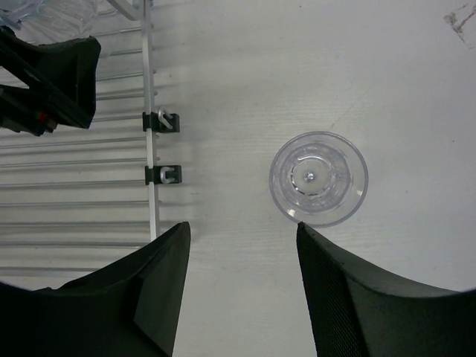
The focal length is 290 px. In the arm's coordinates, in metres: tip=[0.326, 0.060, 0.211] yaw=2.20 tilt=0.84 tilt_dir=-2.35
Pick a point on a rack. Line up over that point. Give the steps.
Rack: pixel (97, 163)
Going straight down, the gripper lands at: (272, 190)
Gap right in the image ≈ -0.228 m
Gap up in the image ≈ 0.031 m
Image right, in the arm's axes = (cos(yaw), sin(yaw)) = (cos(2.20), sin(2.20)) = (-0.589, 0.808)
Image up, in the arm's axes = (-sin(yaw), cos(yaw)) = (-0.808, -0.589)
Move = gap right × image right + gap up × image up = -0.228 × (-0.589, 0.808) + 0.031 × (-0.808, -0.589) = (0.109, -0.202) m
Target = tip + move = (0.326, 0.060) + (0.109, -0.202) = (0.435, -0.142) m
Distance to move = √(0.109² + (-0.202)²) = 0.230 m
Lined up before moving (within 0.02 m)? 0.230 ≥ 0.02, so no
